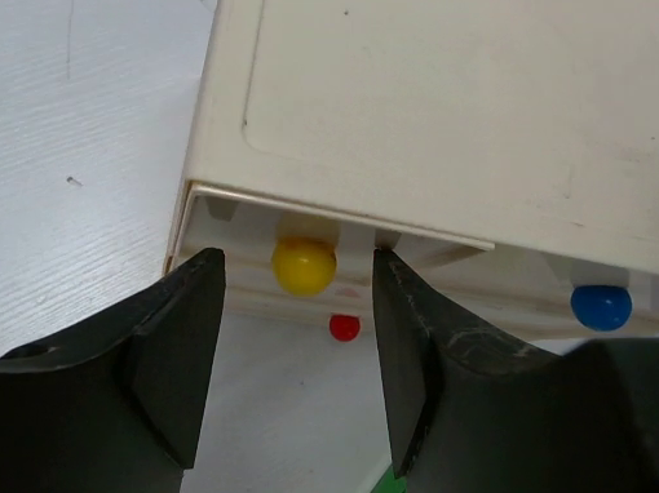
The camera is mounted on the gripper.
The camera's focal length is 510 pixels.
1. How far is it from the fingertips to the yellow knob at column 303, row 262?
0.7 cm
